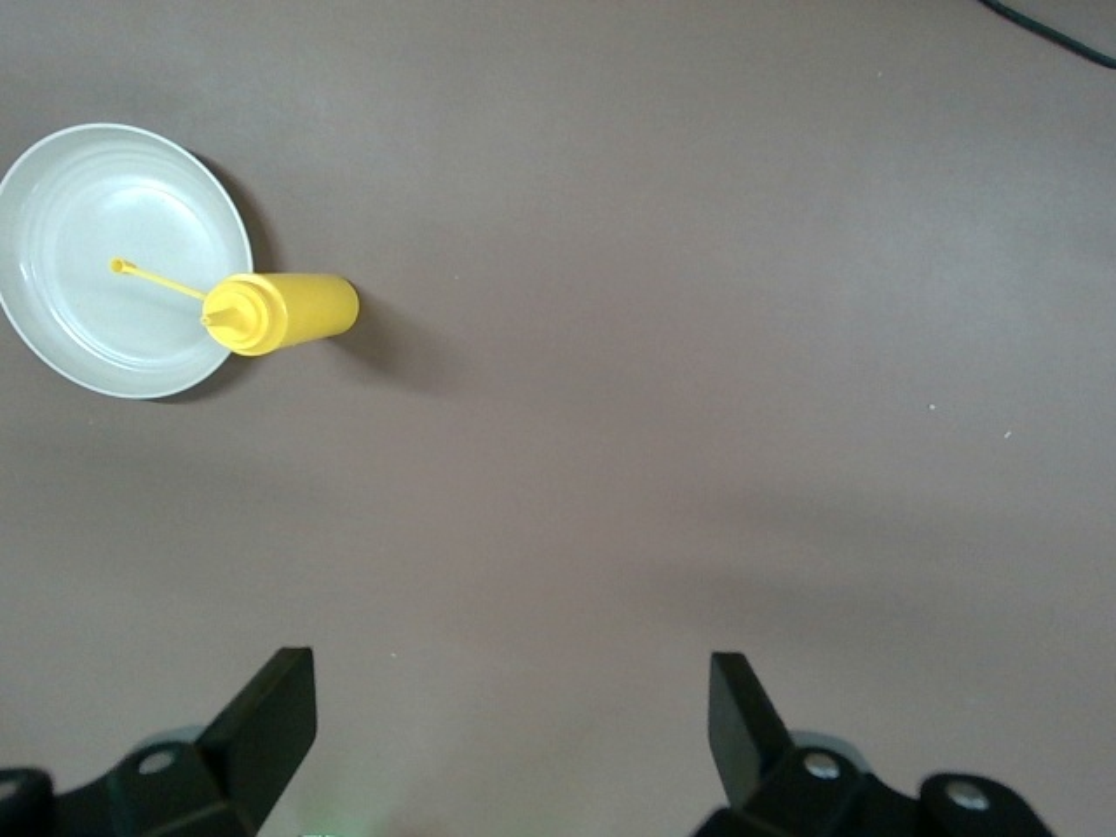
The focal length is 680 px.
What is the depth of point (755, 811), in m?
0.092
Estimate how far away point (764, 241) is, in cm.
50.3
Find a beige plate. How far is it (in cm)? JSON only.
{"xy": [100, 260], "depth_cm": 51.5}
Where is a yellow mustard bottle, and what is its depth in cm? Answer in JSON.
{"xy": [288, 309], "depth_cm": 39.3}
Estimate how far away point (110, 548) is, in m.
0.567
